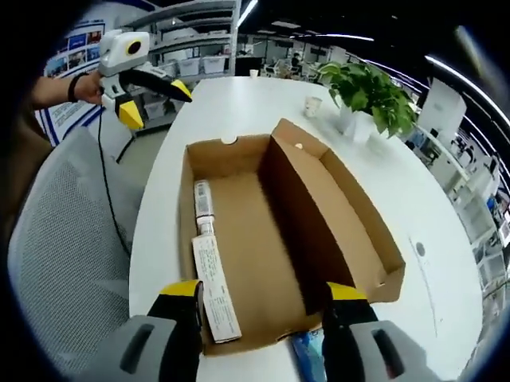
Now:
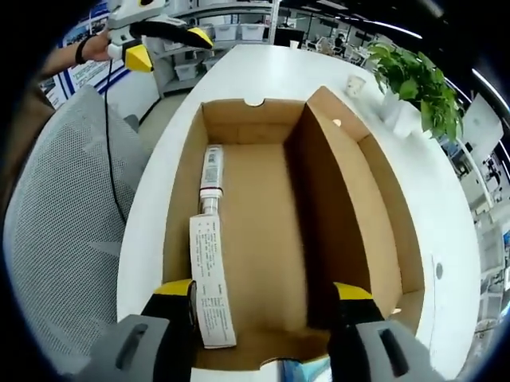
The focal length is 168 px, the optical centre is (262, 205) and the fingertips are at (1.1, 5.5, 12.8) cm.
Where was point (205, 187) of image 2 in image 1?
[200, 215]
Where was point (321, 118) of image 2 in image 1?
[284, 145]
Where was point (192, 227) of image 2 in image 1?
[195, 245]
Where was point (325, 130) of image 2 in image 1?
[289, 156]
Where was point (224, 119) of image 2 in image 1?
[205, 157]
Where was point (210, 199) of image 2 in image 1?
[206, 224]
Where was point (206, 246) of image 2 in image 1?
[208, 259]
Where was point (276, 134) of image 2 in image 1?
[249, 163]
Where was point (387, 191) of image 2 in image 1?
[352, 194]
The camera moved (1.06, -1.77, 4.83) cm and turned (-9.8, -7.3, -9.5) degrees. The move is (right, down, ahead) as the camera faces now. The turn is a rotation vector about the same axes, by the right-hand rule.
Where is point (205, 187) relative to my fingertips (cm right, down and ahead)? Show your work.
In image 1: (200, 215)
Lens distortion: too large to triangulate
Depth ≈ 19.7 cm
Right of the camera ≈ -6.9 cm
Down from the camera ≈ -2.2 cm
From the fingertips = (right, down, depth) - fingertips = (-6.9, -2.2, 19.7) - (1.1, 5.5, 12.8) = (-8.0, -7.7, 6.9) cm
Between the fingers? no
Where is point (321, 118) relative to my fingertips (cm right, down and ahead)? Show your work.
In image 1: (284, 145)
Lens distortion: too large to triangulate
Depth ≈ 20.3 cm
Right of the camera ≈ 8.3 cm
Down from the camera ≈ -12.2 cm
From the fingertips = (right, down, depth) - fingertips = (8.3, -12.2, 20.3) - (1.1, 5.5, 12.8) = (7.2, -17.7, 7.5) cm
Between the fingers? no
